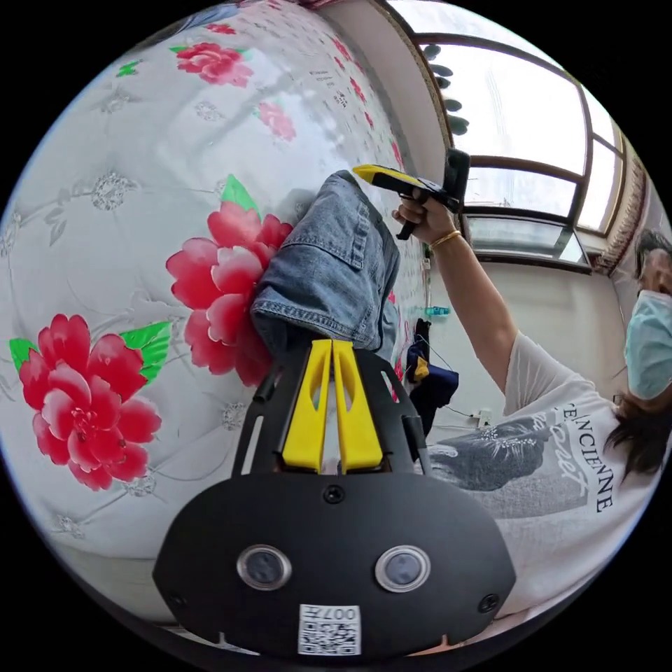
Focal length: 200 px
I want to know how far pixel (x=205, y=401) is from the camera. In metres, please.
Roughly 0.155 m from the viewpoint.
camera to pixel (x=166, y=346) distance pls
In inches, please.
About 4.9 in.
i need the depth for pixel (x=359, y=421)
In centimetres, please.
It's about 7.4 cm away.
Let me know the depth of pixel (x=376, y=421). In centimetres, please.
It's roughly 7.4 cm from the lens.
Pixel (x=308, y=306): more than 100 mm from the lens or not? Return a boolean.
True
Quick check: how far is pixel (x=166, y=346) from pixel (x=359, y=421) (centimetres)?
Straight line: 15.9 cm.
